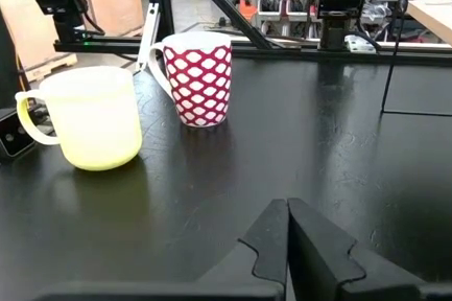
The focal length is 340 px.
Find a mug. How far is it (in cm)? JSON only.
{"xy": [87, 94], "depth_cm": 31.2}
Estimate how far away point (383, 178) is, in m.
0.35
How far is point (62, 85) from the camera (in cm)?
33.5
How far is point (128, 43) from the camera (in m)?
0.80
